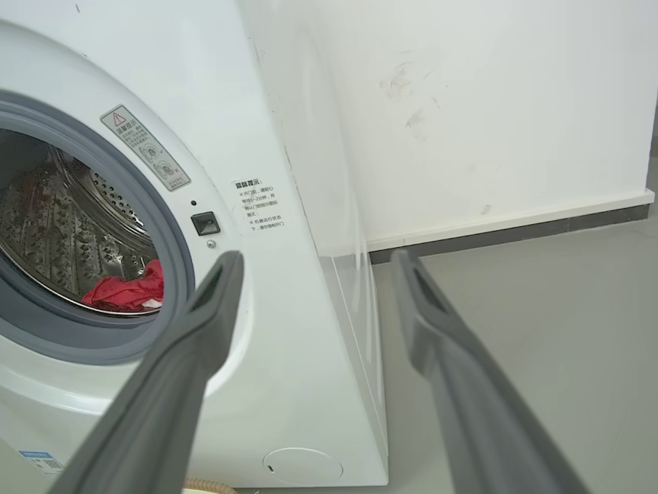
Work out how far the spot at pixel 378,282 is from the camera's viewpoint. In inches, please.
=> 39.4 inches.
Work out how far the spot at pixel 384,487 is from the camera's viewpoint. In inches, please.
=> 22.6 inches.
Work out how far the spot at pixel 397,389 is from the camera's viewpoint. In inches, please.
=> 28.3 inches.
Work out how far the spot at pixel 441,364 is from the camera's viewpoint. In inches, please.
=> 3.2 inches.
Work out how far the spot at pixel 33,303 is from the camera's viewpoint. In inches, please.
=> 20.0 inches.
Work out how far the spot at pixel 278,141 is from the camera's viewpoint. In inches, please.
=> 11.3 inches.
